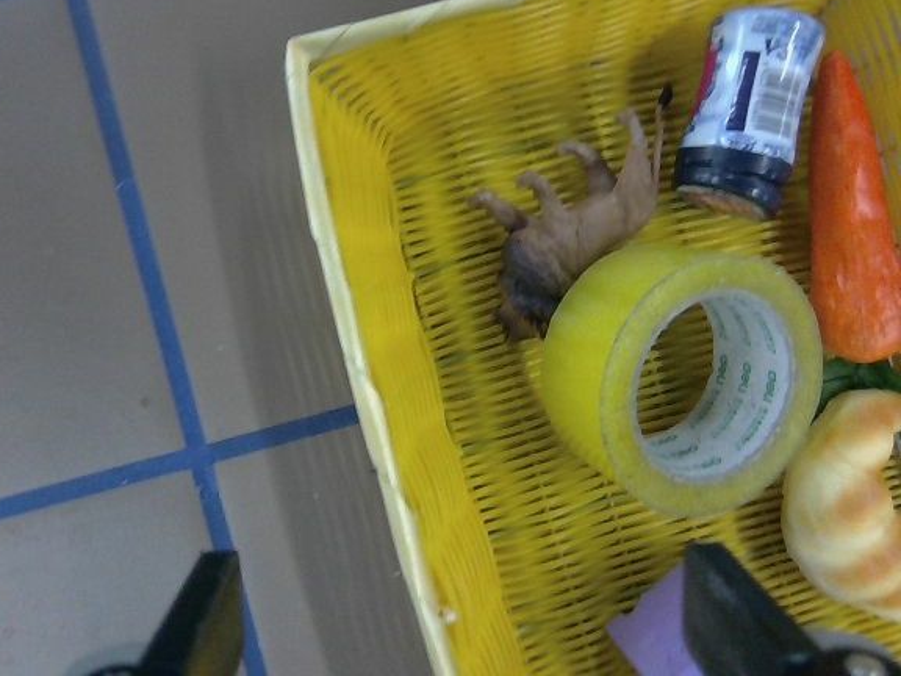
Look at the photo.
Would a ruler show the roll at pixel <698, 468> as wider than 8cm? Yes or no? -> yes
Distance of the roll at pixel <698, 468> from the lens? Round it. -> about 31cm
